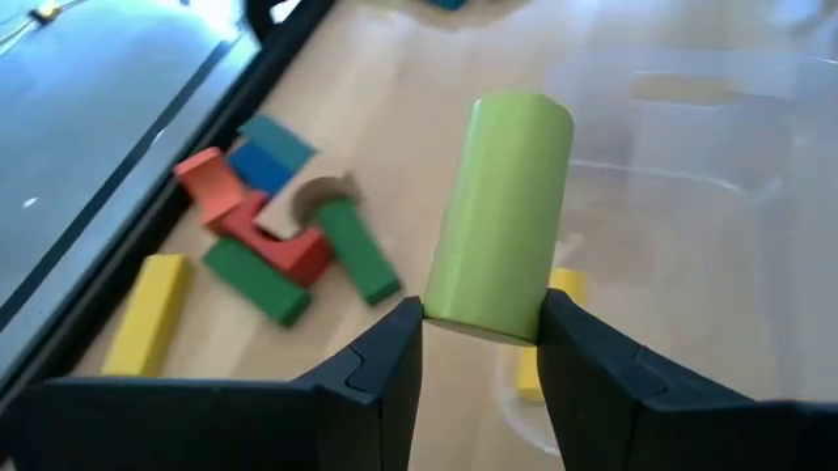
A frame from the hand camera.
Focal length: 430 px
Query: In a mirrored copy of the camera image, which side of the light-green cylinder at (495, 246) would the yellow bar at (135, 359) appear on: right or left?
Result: Right
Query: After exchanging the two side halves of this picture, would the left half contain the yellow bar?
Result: No
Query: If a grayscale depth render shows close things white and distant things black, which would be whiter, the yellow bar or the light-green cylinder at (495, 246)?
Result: The light-green cylinder
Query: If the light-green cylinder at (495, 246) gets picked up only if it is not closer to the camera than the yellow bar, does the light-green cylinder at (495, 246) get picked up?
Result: No
